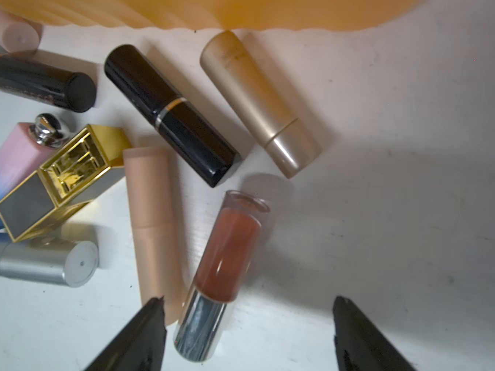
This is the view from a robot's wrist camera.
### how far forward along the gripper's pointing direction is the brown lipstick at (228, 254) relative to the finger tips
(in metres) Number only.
0.019

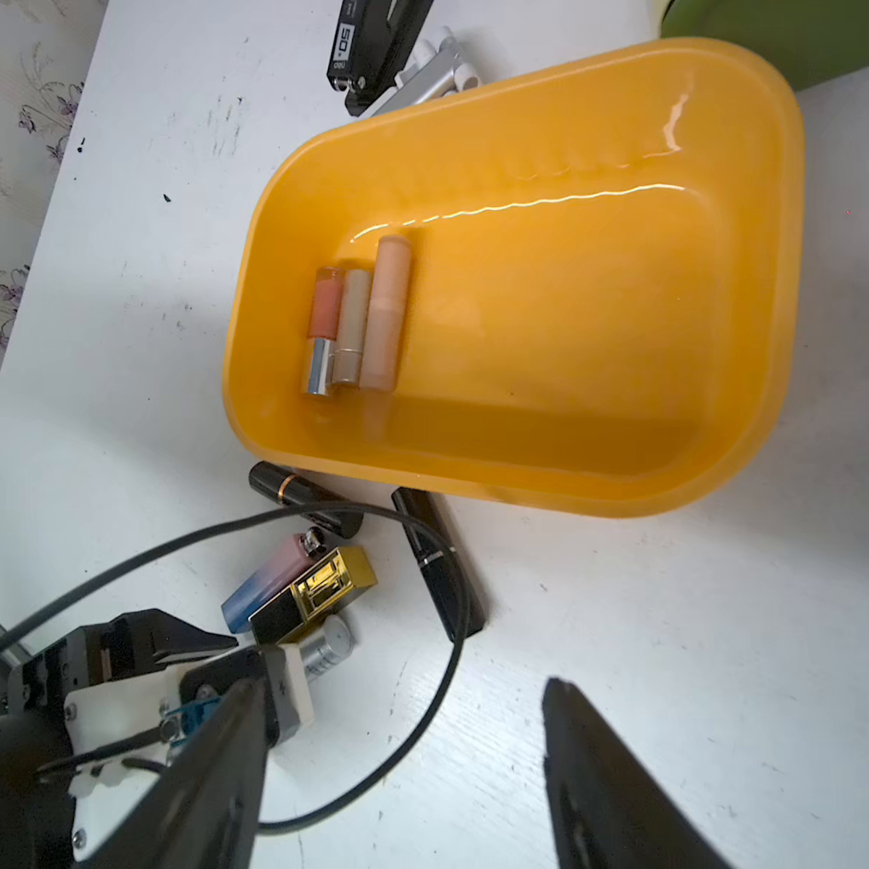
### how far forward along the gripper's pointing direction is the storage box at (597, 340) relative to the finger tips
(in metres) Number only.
0.163

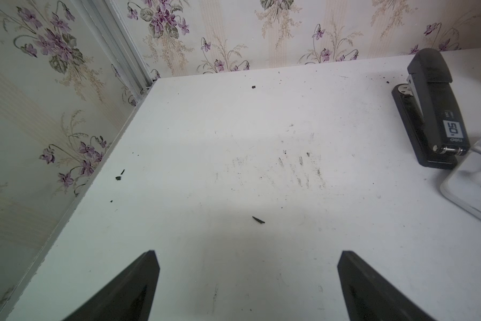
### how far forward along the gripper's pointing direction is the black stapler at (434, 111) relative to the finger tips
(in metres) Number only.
0.135

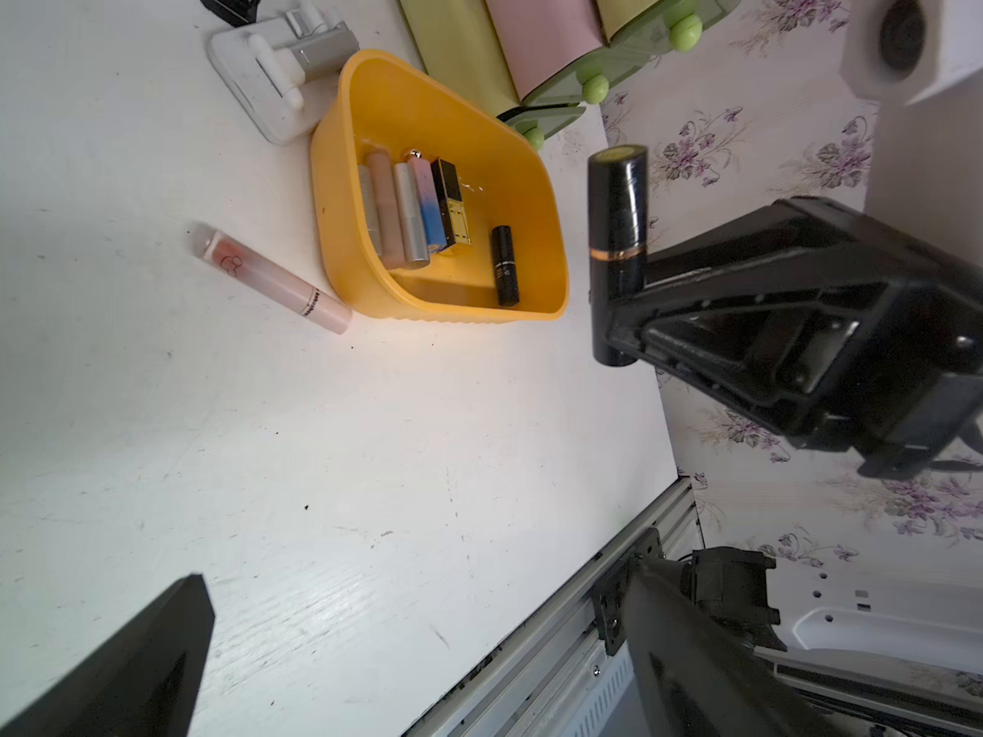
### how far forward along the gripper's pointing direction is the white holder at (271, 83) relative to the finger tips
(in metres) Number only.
0.246

